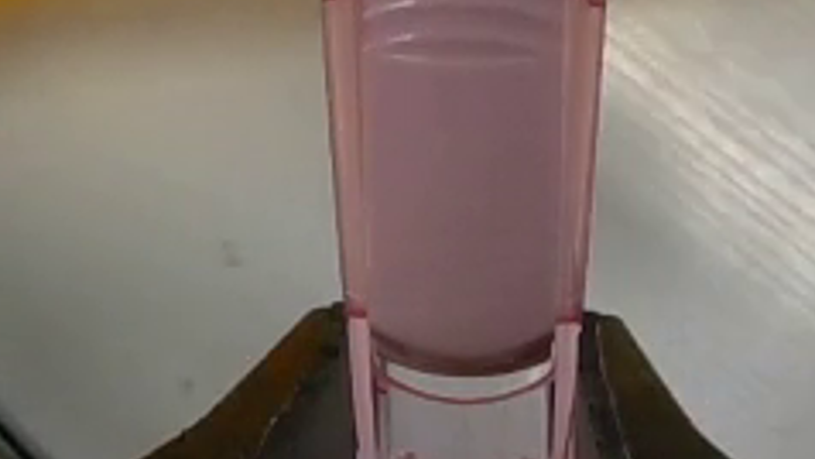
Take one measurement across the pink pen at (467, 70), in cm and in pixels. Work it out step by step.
Real size ≈ 2.6 cm
Opposite edges: (330, 70), (600, 70)
Apparent size = 600 - 330 = 270 px
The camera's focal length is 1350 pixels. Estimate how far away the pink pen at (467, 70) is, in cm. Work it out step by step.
Distance = focal length × real size / apparent size = 1350 × 2.6 / 270 = 13.0 cm
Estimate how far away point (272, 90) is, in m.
0.40
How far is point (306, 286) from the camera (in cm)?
38.4
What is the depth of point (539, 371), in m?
0.14
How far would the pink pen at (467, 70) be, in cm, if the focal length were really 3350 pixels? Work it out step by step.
Distance = focal length × real size / apparent size = 3350 × 2.6 / 270 = 32.3 cm
